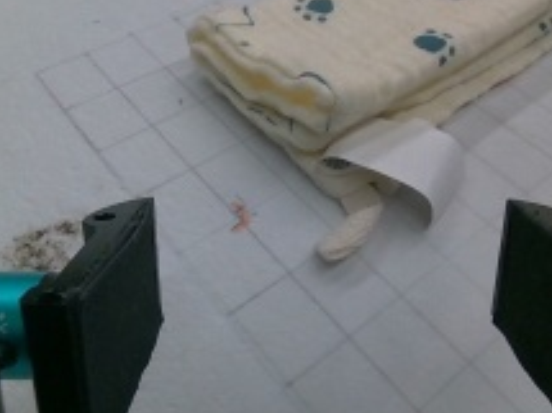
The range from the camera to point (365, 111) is 16.1 centimetres.
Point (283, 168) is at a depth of 17.6 centimetres.
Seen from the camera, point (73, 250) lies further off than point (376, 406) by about 2.3 centimetres.
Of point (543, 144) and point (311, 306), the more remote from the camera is point (543, 144).
